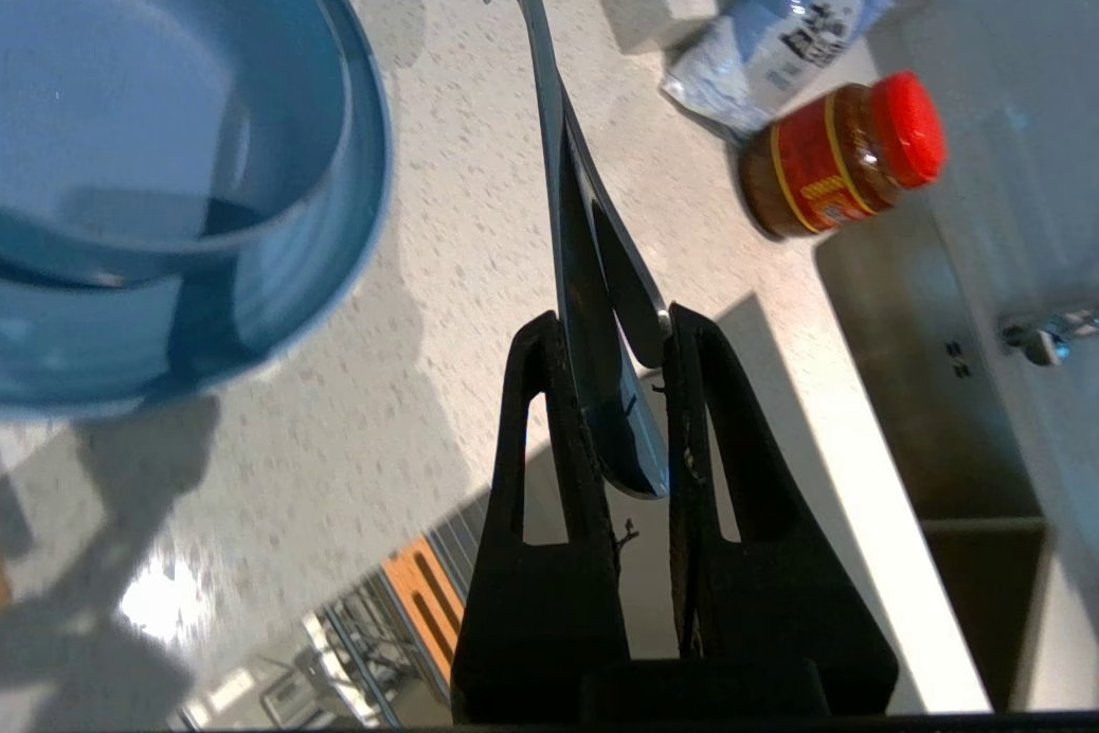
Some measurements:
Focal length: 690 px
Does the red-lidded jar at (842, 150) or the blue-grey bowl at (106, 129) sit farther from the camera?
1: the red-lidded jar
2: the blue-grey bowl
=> 1: the red-lidded jar
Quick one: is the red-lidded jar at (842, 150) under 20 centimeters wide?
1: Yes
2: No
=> 1: Yes
